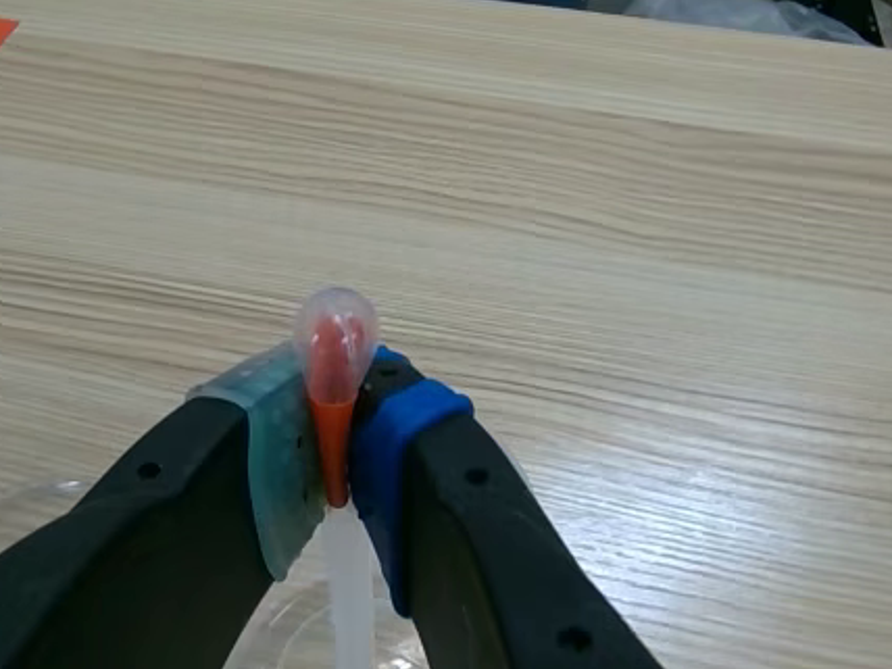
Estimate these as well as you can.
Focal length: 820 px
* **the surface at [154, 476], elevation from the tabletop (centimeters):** 15.1
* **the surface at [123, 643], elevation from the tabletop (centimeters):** 15.2
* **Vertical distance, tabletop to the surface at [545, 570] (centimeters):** 15.8
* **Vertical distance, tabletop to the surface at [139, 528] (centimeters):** 15.5
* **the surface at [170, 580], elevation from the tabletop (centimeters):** 14.7
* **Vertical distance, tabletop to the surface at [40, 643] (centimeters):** 16.4
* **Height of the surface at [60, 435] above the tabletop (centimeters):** 0.0
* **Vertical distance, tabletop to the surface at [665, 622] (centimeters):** 0.0
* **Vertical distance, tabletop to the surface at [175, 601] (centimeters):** 14.5
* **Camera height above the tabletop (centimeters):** 22.9
